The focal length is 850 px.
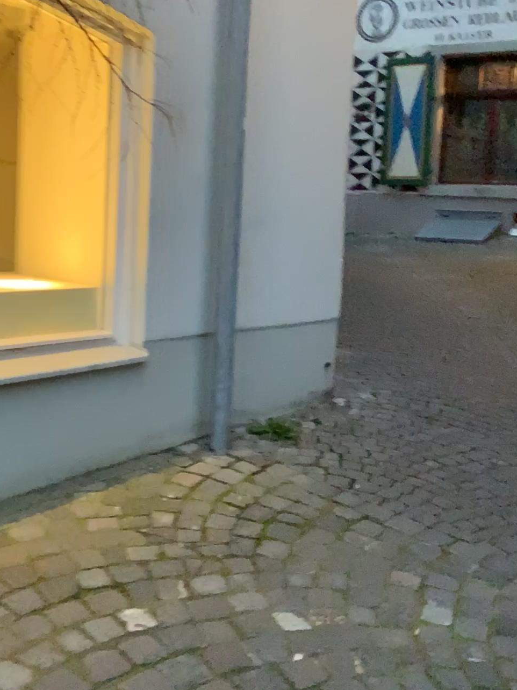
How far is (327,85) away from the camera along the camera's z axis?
366 cm

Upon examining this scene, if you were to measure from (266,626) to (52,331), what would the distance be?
1287mm

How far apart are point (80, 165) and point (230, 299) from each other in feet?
2.59

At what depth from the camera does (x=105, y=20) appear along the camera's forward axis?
7.82 feet

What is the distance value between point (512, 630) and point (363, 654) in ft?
1.46

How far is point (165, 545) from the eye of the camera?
8.39ft

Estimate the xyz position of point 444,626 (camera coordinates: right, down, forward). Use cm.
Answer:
(47, 72, 228)

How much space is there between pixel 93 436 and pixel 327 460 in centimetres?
92

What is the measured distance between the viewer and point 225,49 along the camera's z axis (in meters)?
3.04

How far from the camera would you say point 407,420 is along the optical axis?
4.00 m

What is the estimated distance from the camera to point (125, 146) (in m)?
2.84

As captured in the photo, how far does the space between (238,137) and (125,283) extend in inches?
27.5

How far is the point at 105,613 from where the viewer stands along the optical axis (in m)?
2.18

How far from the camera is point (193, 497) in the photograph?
114 inches

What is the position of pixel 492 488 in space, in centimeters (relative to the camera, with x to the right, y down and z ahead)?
(86, 53, 326)

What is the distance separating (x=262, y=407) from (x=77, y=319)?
1.05 m

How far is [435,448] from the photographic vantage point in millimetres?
3650

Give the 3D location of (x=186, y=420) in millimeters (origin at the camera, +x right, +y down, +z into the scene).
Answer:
(-284, 292, 3365)
